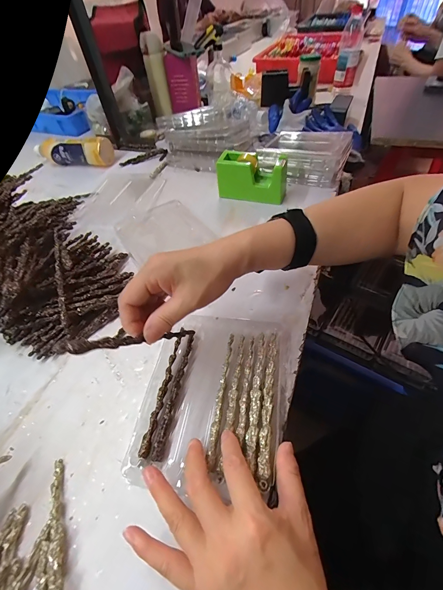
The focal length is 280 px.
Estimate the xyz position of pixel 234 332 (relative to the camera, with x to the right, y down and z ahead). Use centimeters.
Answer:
(1.7, 4.7, 36.2)

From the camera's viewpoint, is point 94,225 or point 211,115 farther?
point 211,115

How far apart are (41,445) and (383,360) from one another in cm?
71.5

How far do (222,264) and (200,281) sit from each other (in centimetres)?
3.0

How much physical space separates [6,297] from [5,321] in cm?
4.5

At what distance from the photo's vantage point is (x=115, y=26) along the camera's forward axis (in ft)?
2.397

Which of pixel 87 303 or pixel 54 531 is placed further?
pixel 87 303

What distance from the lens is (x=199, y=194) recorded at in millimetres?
605

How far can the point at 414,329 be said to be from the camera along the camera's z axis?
0.305 m

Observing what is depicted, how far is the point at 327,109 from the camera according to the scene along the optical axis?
72.3cm

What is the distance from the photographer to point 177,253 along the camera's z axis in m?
0.263

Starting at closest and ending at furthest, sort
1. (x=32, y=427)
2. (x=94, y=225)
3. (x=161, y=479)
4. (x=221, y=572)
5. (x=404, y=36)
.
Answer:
(x=221, y=572) < (x=161, y=479) < (x=32, y=427) < (x=94, y=225) < (x=404, y=36)

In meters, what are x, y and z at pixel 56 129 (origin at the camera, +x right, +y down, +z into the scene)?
(-0.510, -0.510, 0.875)

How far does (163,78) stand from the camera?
0.807 meters

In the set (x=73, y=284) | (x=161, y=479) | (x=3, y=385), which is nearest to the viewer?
(x=161, y=479)

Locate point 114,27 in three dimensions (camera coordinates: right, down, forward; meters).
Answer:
(-0.276, -0.693, 0.732)

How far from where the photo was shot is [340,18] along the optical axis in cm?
158.1

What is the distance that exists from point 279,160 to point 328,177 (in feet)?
0.374

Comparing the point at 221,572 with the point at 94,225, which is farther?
the point at 94,225

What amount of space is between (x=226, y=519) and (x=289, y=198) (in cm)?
53.5

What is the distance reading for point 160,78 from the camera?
0.804 meters

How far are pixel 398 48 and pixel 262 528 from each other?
1.820 m

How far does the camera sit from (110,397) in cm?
32.7
